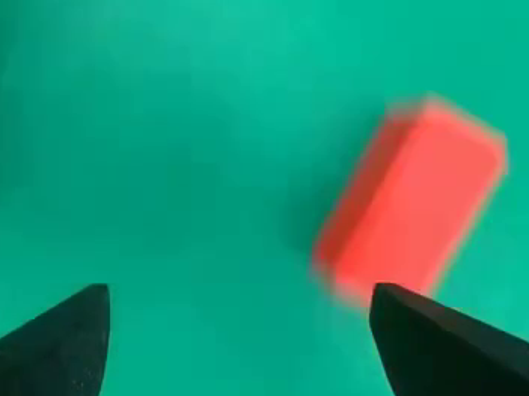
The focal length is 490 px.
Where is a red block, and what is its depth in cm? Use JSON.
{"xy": [430, 170], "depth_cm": 14.4}
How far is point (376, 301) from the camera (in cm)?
10.4
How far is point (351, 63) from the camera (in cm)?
16.4
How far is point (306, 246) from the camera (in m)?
0.17
